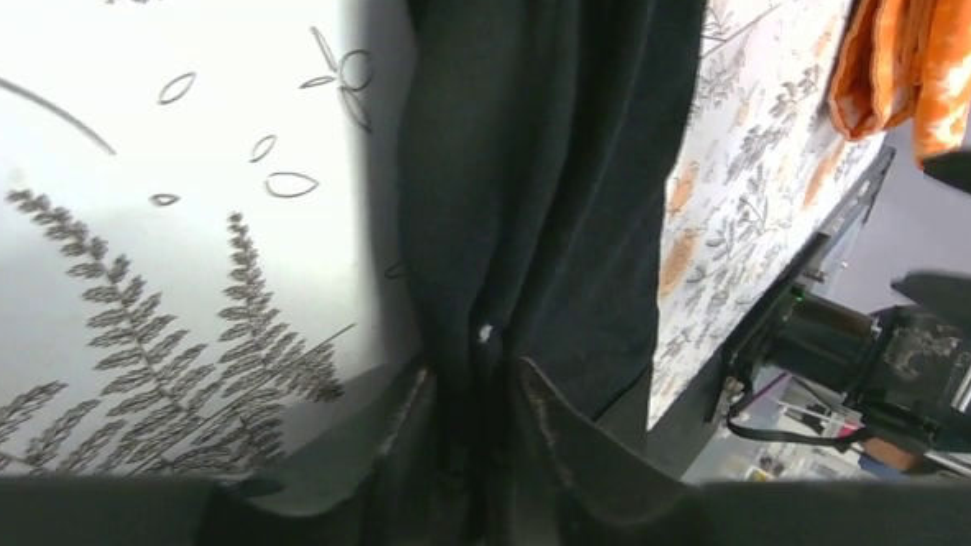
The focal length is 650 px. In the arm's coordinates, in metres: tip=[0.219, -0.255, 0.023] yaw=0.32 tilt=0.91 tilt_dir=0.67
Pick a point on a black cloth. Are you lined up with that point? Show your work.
Black cloth: at (557, 0)
Where the gripper would land if it went straight down: (440, 351)
Offset right in the image ≈ 0.018 m
Offset up in the image ≈ 0.077 m
Image right, in the arm's axes = (cos(yaw), sin(yaw)) = (cos(0.32), sin(0.32)) = (0.949, 0.315)
Image up, in the arm's axes = (-sin(yaw), cos(yaw)) = (-0.315, 0.949)
Move = offset right × image right + offset up × image up = 0.018 × (0.949, 0.315) + 0.077 × (-0.315, 0.949) = (-0.007, 0.079) m
Goal = tip + move = (0.219, -0.255) + (-0.007, 0.079) = (0.212, -0.176) m
Length of the move = √((-0.007)² + 0.079²) = 0.079 m
Lined up (within 0.02 m)? 0.079 ≥ 0.02, so no
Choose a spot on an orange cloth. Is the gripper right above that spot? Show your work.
Orange cloth: at (922, 38)
Where the gripper would land if it went straight down: (440, 351)
Offset right in the image ≈ 0.324 m
Offset up in the image ≈ 0.021 m
Image right, in the arm's axes = (cos(yaw), sin(yaw)) = (cos(0.32), sin(0.32)) = (0.949, 0.315)
Image up, in the arm's axes = (-sin(yaw), cos(yaw)) = (-0.315, 0.949)
Move = offset right × image right + offset up × image up = 0.324 × (0.949, 0.315) + 0.021 × (-0.315, 0.949) = (0.301, 0.122) m
Goal = tip + move = (0.219, -0.255) + (0.301, 0.122) = (0.520, -0.133) m
Length of the move = √(0.301² + 0.122²) = 0.325 m
Lined up (within 0.02 m)? 0.325 ≥ 0.02, so no
